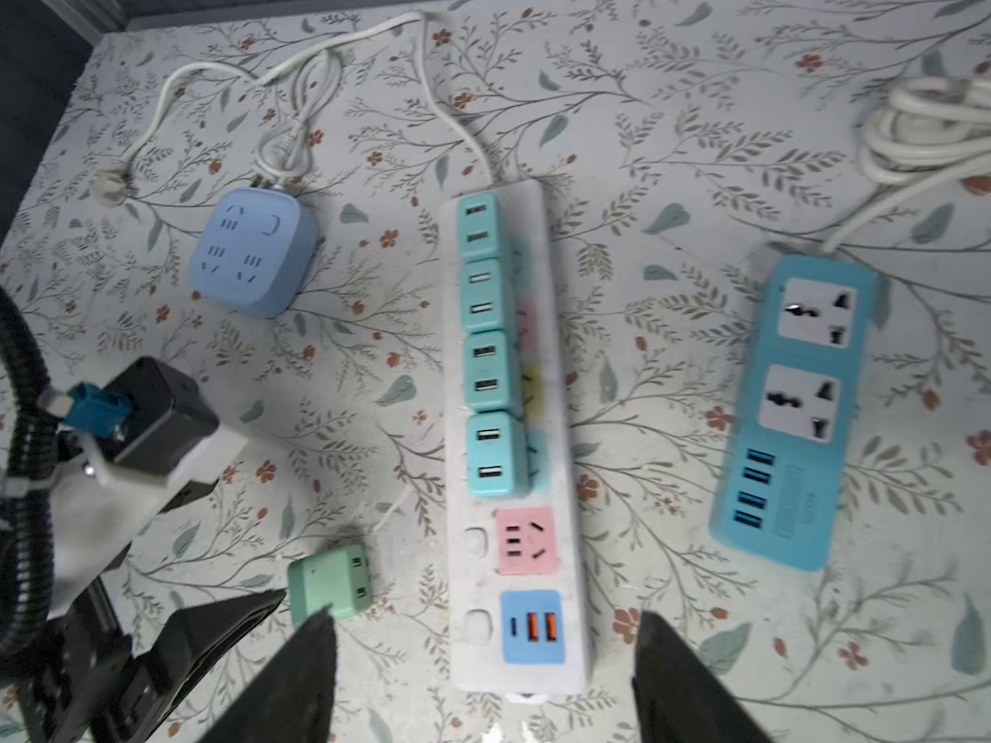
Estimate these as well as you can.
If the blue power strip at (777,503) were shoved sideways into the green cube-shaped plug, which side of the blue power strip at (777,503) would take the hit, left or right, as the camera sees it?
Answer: left
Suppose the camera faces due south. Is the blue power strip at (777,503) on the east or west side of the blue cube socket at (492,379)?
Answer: west
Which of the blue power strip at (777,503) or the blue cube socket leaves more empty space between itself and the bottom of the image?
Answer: the blue cube socket
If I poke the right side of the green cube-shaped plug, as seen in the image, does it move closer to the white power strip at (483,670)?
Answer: no
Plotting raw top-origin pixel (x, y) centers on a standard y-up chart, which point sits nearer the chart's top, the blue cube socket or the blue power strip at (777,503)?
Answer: the blue power strip
